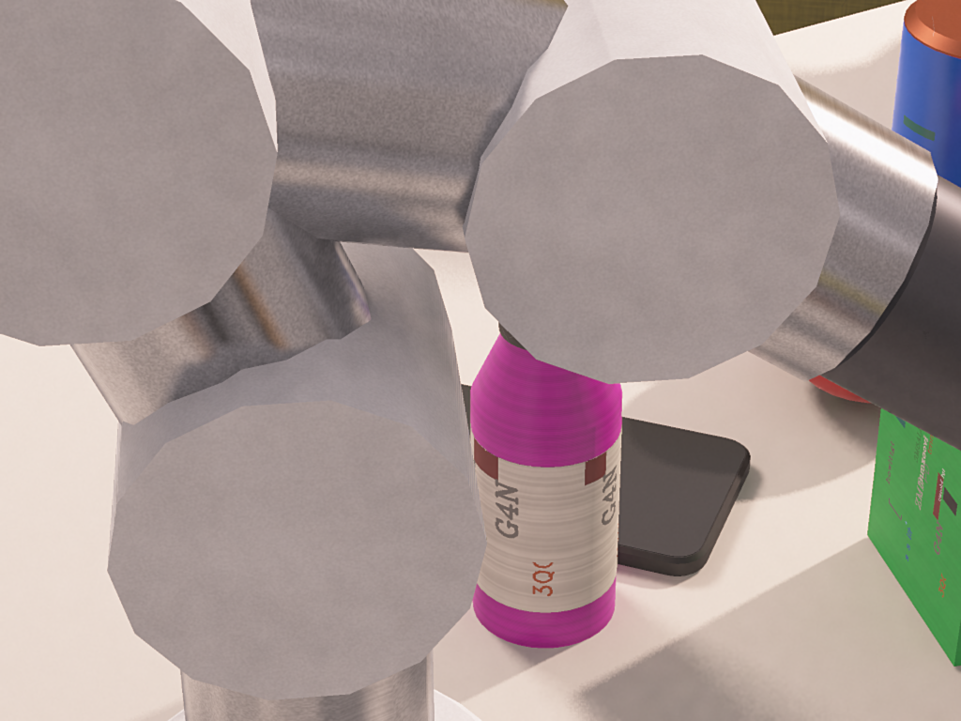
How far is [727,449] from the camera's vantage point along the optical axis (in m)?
0.79

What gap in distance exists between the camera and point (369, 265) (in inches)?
21.15

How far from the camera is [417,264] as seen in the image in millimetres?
561

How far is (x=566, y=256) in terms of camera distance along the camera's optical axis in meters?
0.50

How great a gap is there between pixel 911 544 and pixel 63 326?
1.153 ft

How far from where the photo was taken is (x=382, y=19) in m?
0.48

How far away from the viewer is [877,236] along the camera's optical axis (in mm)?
520

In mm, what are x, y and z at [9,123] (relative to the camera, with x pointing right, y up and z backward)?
(-94, 47, -434)

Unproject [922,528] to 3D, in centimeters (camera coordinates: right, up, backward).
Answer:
(14.3, -5.4, -70.7)

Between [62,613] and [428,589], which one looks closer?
[428,589]

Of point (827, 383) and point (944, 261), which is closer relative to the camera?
point (944, 261)

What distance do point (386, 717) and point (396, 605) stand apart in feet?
0.18

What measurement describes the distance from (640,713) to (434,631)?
0.18 meters

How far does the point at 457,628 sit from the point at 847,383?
21.1cm

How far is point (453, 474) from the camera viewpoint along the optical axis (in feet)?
1.61

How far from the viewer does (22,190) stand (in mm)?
442

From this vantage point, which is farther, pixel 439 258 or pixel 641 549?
pixel 439 258
